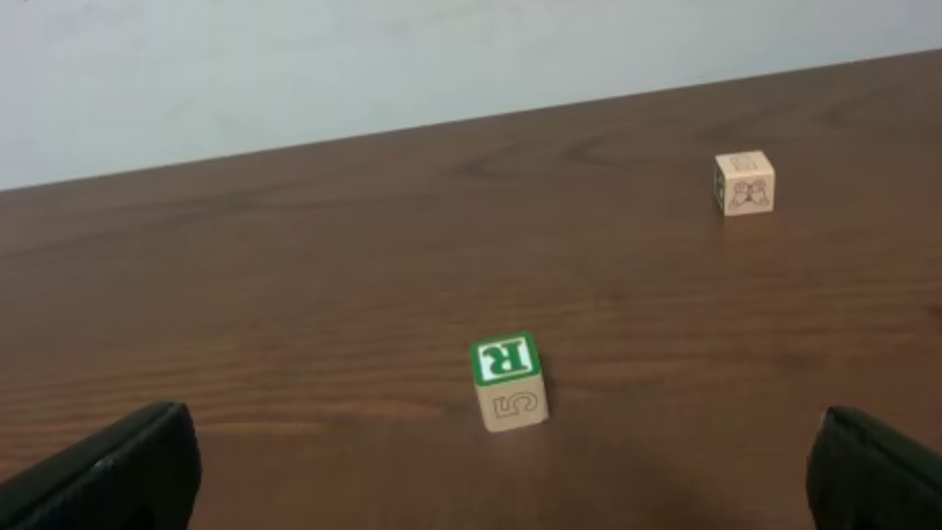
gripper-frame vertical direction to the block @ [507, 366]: down
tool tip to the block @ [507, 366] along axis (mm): 167
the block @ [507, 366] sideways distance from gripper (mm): right 5
